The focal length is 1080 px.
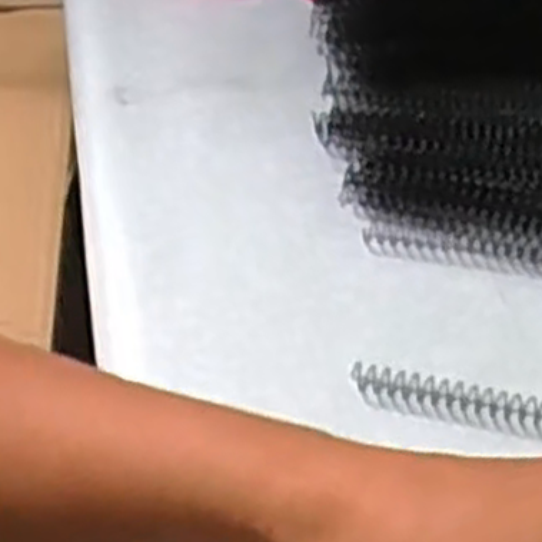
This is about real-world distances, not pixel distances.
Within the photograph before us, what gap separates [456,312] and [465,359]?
0.025m

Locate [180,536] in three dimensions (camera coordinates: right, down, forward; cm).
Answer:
(-2.4, 7.3, 30.9)

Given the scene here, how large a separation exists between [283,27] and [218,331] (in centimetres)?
22.5

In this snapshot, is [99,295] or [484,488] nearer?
[484,488]

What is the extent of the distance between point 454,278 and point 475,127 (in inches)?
3.56

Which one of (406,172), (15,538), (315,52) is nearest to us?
(15,538)

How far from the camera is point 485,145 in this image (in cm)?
54.1

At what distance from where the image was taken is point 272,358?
46.9cm

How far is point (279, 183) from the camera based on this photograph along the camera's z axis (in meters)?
0.538

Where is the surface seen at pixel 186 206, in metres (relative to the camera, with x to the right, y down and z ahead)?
(-0.041, -0.032, 0.532)

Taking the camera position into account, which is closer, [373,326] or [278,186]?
[373,326]

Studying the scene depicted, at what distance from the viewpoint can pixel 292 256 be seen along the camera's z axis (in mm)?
509

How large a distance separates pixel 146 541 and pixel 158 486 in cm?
2.3

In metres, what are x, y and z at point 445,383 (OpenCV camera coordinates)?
(0.074, 0.048, 0.460)

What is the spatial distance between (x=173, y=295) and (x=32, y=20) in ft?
1.369

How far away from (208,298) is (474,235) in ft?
0.439

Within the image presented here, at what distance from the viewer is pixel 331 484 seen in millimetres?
284

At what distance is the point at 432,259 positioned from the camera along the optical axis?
51.5 centimetres

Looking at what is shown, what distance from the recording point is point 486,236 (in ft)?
1.709

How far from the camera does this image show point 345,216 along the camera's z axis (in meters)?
0.527

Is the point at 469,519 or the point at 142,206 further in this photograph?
the point at 142,206

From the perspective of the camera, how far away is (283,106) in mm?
577

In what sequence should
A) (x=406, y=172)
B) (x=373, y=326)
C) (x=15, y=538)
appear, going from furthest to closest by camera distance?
(x=406, y=172) > (x=373, y=326) > (x=15, y=538)
